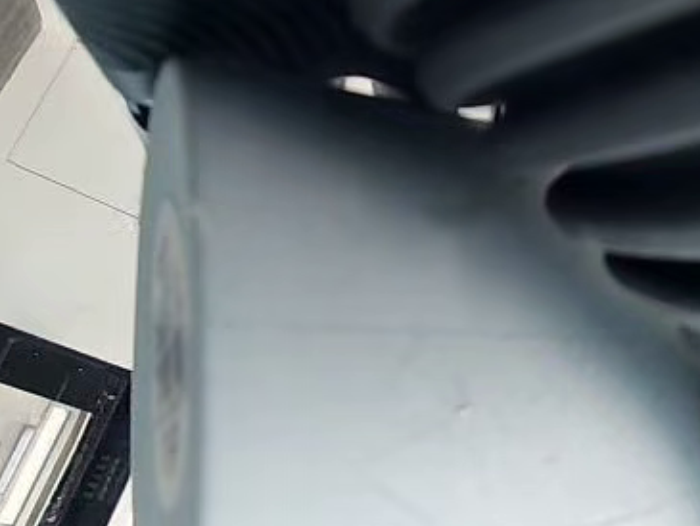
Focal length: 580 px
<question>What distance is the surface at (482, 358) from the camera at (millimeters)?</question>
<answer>63</answer>
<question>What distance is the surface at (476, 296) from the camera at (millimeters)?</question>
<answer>64</answer>
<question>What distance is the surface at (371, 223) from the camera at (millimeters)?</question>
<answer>65</answer>
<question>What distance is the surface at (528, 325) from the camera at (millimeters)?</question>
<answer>65</answer>
